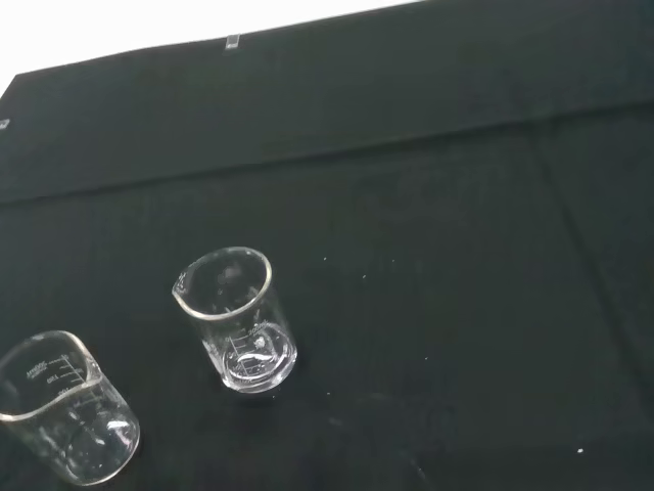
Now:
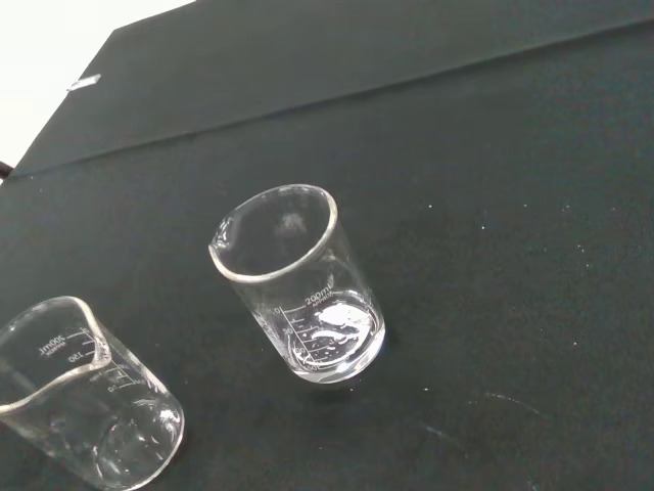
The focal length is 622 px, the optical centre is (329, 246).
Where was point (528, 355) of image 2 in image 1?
[398, 367]
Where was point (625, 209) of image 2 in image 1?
[460, 265]
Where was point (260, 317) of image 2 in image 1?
[211, 344]
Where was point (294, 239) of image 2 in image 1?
[237, 288]
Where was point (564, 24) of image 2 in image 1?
[419, 120]
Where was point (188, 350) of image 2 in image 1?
[135, 372]
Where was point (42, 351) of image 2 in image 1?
[28, 374]
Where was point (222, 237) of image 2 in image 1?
[180, 285]
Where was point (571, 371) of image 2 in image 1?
[425, 377]
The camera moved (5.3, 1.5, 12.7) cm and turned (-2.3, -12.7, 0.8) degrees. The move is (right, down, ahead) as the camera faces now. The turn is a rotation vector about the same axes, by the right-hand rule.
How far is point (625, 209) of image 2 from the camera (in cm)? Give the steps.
Same point in image 1: (460, 265)
Lens distortion: small
Corrected for the turn = (460, 265) rotated by (2.3, 12.7, -0.8) degrees = (614, 237)
Parallax in y = 237 - 209 = 28 px
Pixels from centre = 237 - 246 = -9 px
Depth = (focal length * move down - pixels from centre * move ahead) / parallax = (622 * 1.5 - (-9) * 12.7) / 28 = (933 - (-114.3)) / 28 = 1047.3 / 28 = 37.4 cm
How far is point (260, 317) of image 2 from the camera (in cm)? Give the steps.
Same point in image 1: (211, 344)
Lens distortion: small
Corrected for the turn = (211, 344) rotated by (2.3, 12.7, -0.8) degrees = (352, 318)
Parallax in x = 352 - 260 = 92 px
Pixels from centre = 352 - 329 = 23 px
Depth = (focal length * move right - pixels from centre * move ahead) / parallax = (622 * 5.3 - 23 * 12.7) / 92 = (3296.6 - 292.1) / 92 = 3004.5 / 92 = 32.7 cm
